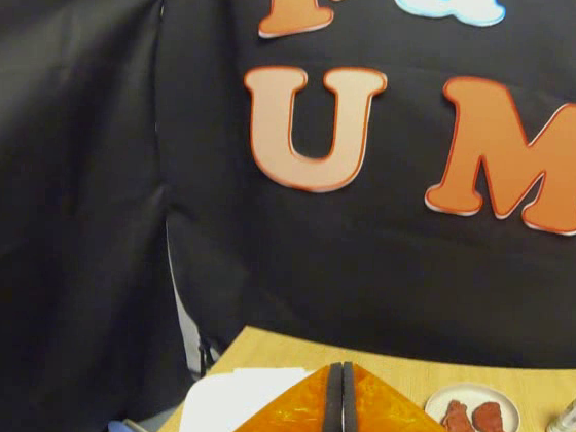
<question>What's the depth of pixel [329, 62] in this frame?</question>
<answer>It's 635 millimeters away.</answer>
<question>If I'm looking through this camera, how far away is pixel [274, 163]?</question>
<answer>I'd estimate 771 millimeters.</answer>
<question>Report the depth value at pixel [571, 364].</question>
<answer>Close to 546 millimeters.</answer>
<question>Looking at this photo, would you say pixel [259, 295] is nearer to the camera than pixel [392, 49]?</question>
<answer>Nope</answer>
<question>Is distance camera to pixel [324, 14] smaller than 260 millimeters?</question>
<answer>Nope</answer>
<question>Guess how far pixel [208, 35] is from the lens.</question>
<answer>That's 749 millimeters.</answer>
